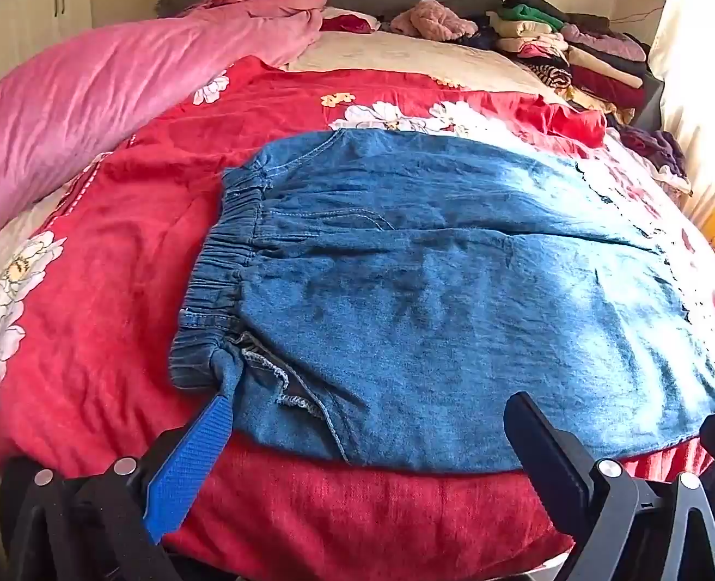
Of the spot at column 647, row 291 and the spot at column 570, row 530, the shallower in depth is the spot at column 570, row 530.
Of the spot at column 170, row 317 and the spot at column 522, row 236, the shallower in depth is the spot at column 170, row 317.
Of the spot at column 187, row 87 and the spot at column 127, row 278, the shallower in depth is the spot at column 127, row 278.
